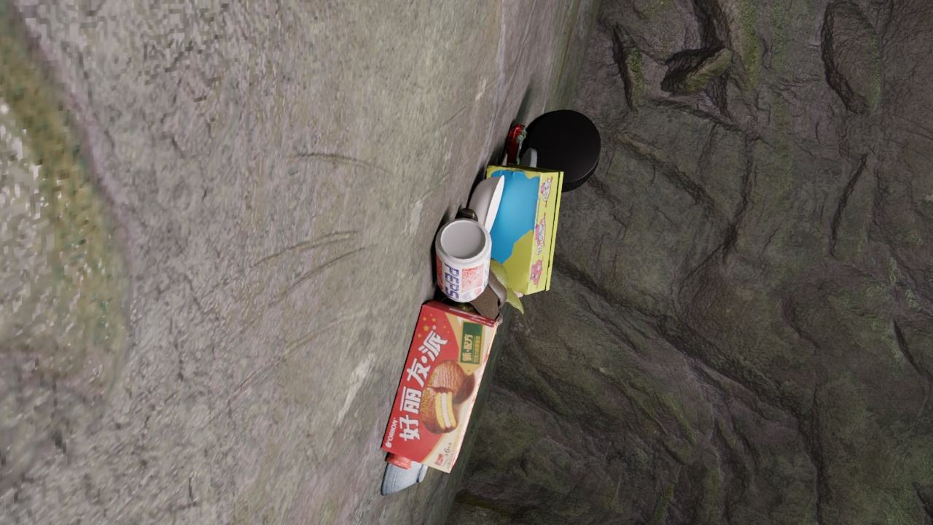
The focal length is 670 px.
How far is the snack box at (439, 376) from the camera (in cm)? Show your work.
Edge pixels: (457, 308), (407, 468)
Actual size ≈ 25.6 cm
Size in pixels = sqrt((457 - 407)^2 + (468 - 308)^2) = 168 px
Depth = focal length * actual size / size in pixels = 670 * 25.6 / 168 = 102.1 cm
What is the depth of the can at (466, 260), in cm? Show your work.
Edge pixels: (462, 218), (462, 302)
Actual size ≈ 12.3 cm
Size in pixels = 302 - 218 = 84 px
Depth = focal length * actual size / size in pixels = 670 * 12.3 / 84 = 98.1 cm
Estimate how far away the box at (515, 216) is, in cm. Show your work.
Edge pixels: (526, 167), (516, 292)
Actual size ≈ 22.6 cm
Size in pixels = sqrt((526 - 516)^2 + (292 - 167)^2) = 125 px
Depth = focal length * actual size / size in pixels = 670 * 22.6 / 125 = 121.1 cm
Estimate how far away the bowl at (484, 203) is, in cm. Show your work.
Edge pixels: (501, 176), (487, 229)
Actual size ≈ 9.3 cm
Size in pixels = sqrt((501 - 487)^2 + (229 - 176)^2) = 55 px
Depth = focal length * actual size / size in pixels = 670 * 9.3 / 55 = 113.3 cm
